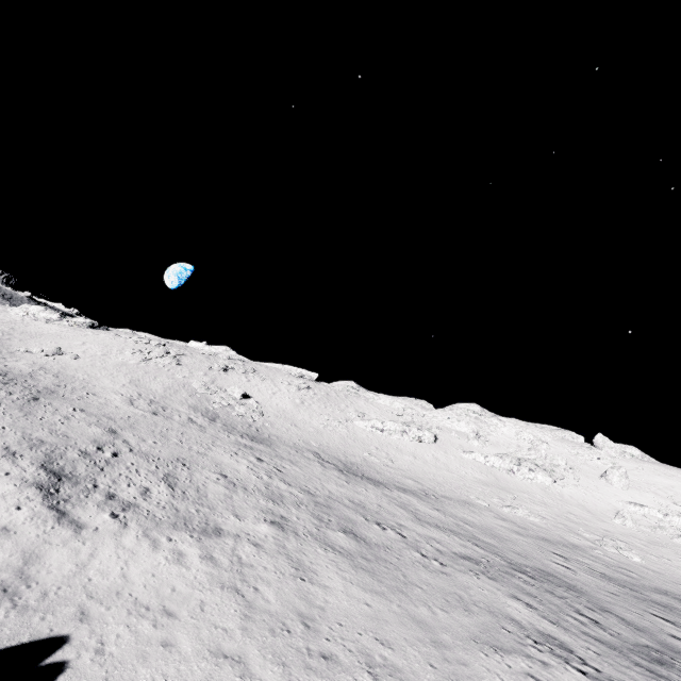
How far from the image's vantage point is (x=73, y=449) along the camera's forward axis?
18344mm

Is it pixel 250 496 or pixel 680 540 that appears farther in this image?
pixel 680 540

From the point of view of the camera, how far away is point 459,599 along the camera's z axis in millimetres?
13852

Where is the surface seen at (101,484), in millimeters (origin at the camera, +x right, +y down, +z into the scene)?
(-11236, 6782, 16016)

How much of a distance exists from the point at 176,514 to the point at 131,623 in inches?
251

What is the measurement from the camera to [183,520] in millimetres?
15000

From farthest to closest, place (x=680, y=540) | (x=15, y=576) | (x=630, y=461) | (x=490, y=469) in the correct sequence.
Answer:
(x=630, y=461), (x=490, y=469), (x=680, y=540), (x=15, y=576)

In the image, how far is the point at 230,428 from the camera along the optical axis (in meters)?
34.6

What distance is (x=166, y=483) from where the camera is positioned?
1792 cm

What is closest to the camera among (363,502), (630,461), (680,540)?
(363,502)

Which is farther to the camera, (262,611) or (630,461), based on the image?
(630,461)

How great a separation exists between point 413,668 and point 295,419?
36989 millimetres

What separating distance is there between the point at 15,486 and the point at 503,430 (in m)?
64.0

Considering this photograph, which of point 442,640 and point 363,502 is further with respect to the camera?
point 363,502

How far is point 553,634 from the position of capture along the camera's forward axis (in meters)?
12.8

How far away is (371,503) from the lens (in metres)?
24.0

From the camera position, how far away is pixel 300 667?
8875 mm

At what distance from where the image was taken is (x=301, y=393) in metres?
55.8

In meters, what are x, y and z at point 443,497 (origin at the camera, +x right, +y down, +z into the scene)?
(10.21, 15.60, 33.84)

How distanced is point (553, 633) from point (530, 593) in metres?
3.38

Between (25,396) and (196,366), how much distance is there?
26.8m

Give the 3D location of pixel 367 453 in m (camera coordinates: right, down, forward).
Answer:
(3.33, 13.93, 41.84)

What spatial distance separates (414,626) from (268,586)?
5.15m
